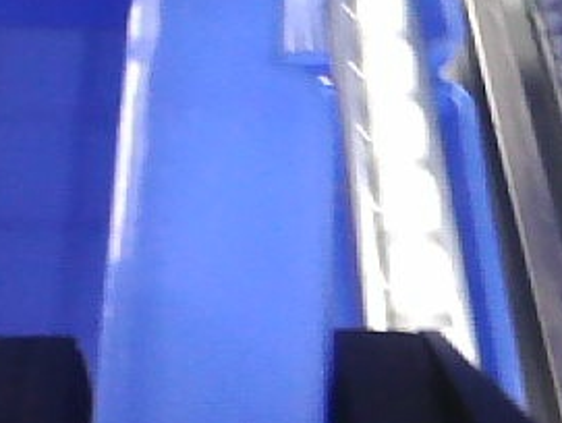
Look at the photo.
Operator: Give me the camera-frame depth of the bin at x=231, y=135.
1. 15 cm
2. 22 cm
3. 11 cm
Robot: 3.
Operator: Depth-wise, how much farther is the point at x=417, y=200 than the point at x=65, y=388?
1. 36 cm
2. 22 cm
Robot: 1.
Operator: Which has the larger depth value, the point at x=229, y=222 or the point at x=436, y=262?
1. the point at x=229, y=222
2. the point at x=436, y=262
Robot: 2.
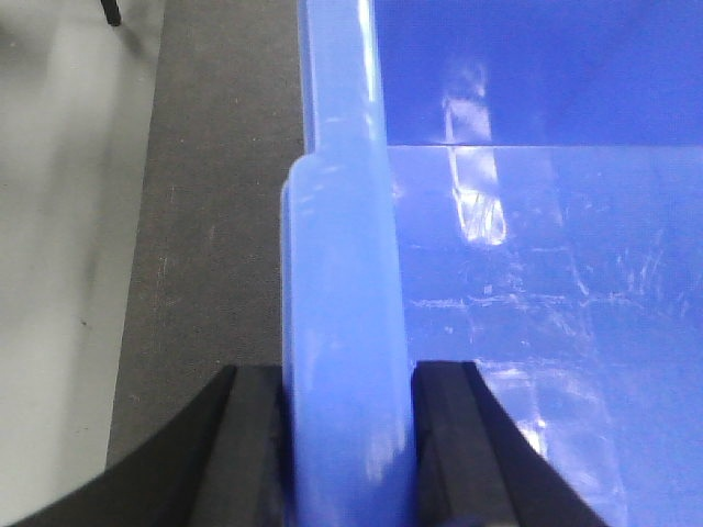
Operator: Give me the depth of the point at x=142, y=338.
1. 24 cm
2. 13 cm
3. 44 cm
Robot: 3.
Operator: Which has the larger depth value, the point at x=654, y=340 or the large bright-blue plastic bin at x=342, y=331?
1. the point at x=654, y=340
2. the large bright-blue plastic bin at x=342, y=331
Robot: 1.
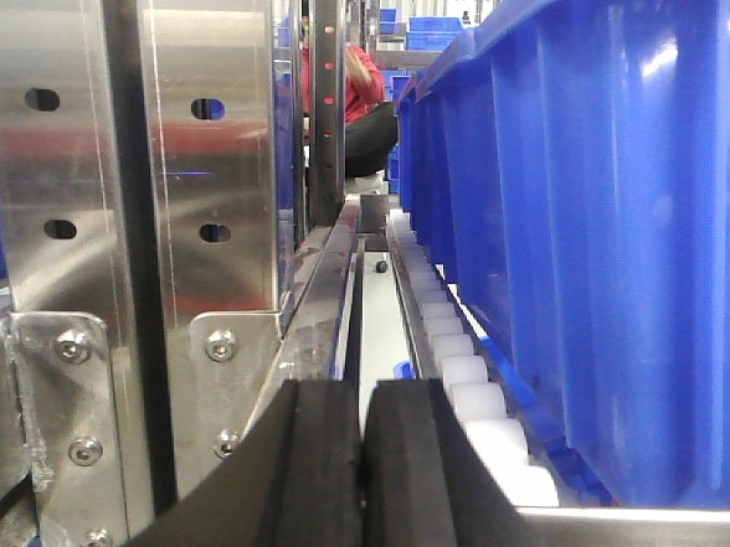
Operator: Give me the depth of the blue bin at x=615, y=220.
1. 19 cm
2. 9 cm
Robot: 1.
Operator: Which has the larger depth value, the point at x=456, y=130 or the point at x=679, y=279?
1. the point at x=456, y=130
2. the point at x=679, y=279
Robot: 1.
